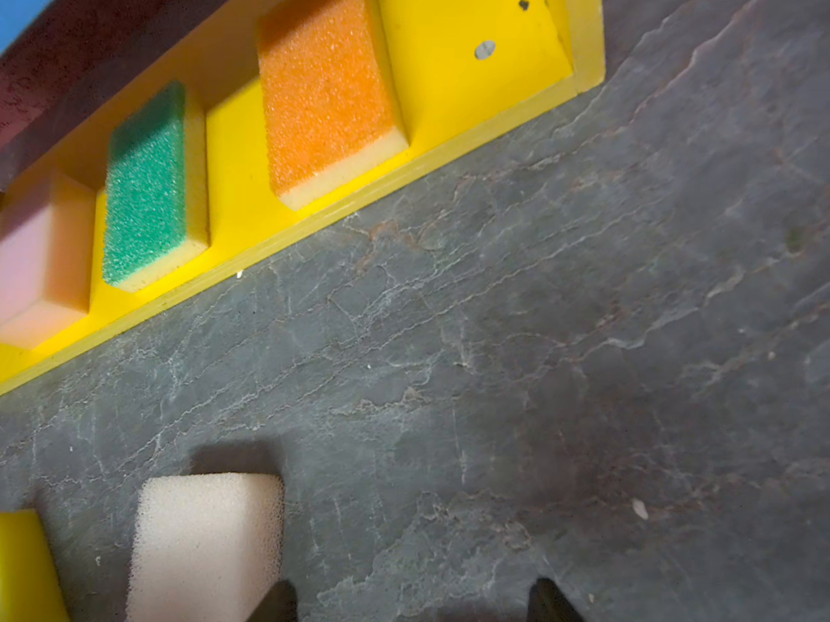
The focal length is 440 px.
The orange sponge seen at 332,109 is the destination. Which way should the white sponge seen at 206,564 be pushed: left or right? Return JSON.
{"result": "right"}
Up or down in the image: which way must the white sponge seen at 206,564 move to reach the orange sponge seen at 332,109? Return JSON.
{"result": "up"}
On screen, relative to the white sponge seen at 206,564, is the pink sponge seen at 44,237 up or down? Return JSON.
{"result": "up"}
